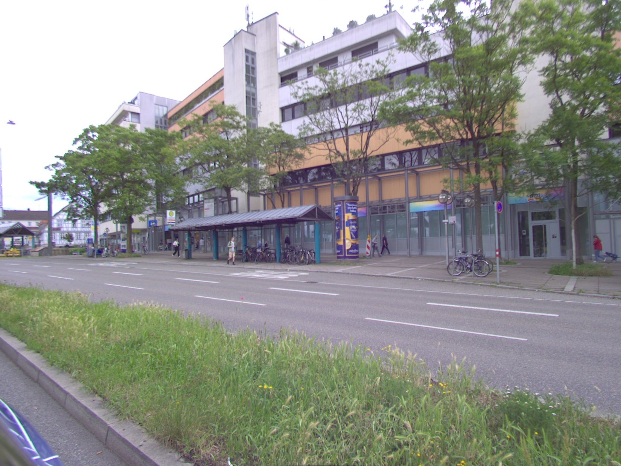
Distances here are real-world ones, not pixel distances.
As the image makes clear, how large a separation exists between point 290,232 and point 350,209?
14.9 m

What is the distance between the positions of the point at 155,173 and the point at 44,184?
13554 millimetres

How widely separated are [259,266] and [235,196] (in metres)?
21.2

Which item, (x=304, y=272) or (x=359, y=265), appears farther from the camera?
(x=359, y=265)

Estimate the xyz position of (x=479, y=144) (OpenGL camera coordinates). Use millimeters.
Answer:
(8346, 4248, -18722)

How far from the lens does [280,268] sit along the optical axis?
75.1ft

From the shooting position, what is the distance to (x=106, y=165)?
114ft

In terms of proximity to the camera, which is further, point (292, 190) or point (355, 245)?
point (292, 190)

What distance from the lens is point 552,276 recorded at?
50.8 ft

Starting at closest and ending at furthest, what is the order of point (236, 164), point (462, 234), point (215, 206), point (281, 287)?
point (281, 287) → point (462, 234) → point (236, 164) → point (215, 206)

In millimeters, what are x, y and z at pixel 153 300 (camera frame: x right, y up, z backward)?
(-4195, -1755, -10537)

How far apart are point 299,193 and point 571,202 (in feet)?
76.7

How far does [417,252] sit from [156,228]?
4432 cm

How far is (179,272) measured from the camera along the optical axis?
2226 cm

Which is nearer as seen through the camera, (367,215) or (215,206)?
(367,215)

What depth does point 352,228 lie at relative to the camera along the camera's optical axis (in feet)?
78.9

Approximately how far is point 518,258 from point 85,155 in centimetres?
4240

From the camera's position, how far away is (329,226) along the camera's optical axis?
117 feet

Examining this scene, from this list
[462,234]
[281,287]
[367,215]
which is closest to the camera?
[281,287]

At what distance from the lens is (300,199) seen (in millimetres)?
34442

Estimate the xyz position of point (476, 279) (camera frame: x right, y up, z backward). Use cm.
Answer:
(675, -182, -1548)

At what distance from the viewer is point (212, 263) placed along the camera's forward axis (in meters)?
28.9

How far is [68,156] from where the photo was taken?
39506 mm
